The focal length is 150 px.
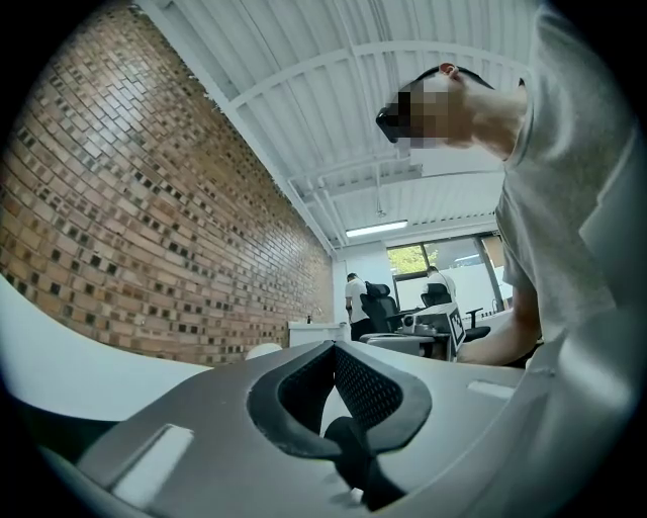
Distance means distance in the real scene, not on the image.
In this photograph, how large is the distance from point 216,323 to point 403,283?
3676 mm

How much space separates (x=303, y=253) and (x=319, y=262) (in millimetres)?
700

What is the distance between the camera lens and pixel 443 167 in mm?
1686

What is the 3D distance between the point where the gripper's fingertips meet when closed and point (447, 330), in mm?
186

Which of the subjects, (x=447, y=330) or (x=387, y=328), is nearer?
(x=447, y=330)

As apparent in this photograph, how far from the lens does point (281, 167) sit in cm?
203.8

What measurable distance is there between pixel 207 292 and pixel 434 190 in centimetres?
374.0

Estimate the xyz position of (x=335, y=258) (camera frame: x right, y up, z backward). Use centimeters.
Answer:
(22.9, 4.5, -387.1)

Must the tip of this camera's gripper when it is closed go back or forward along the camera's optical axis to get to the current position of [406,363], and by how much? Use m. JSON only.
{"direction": "back", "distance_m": 0.040}

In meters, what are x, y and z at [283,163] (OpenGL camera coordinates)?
(-0.655, 1.493, -2.070)

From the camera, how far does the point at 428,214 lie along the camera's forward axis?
10.394 feet

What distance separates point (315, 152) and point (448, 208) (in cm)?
319.5

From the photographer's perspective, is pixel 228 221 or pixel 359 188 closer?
pixel 228 221

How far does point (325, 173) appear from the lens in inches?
80.84

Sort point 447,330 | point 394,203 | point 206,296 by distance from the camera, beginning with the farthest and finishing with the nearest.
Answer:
point 394,203 > point 206,296 > point 447,330

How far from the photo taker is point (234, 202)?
116.3 cm

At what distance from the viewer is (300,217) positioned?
8.279 feet

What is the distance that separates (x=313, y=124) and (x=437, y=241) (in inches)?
153.30

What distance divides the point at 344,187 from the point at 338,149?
2.370ft

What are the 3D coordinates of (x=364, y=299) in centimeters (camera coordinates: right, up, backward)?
(37.5, -39.0, -144.5)

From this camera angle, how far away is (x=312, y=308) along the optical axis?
2.336 meters

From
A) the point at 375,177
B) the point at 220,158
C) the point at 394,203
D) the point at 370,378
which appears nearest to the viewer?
the point at 370,378

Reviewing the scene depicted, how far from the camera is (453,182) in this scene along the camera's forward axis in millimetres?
2266

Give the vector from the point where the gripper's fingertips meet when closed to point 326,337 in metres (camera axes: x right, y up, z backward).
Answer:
(-0.010, -0.783, -1.437)

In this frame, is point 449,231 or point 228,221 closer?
point 228,221

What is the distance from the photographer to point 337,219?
9.478 ft

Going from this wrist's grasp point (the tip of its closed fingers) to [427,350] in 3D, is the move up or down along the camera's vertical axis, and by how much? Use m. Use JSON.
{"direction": "down", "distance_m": 0.073}
